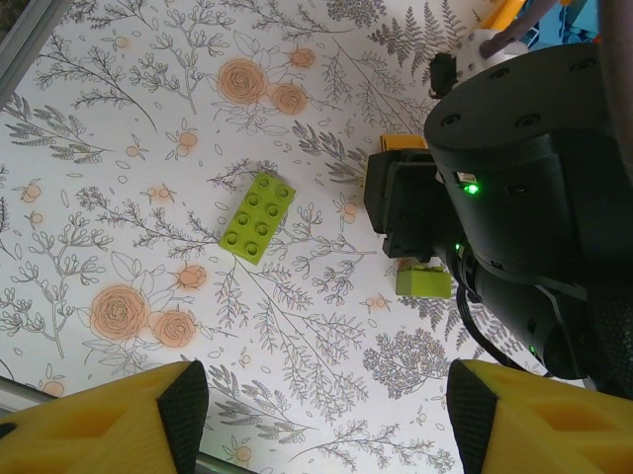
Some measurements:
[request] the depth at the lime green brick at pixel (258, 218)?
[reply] 28.3 cm
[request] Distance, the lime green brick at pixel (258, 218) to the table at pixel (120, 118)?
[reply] 13.4 cm
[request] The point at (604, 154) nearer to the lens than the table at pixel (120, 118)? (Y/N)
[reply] Y
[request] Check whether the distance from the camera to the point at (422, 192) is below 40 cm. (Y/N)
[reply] Y
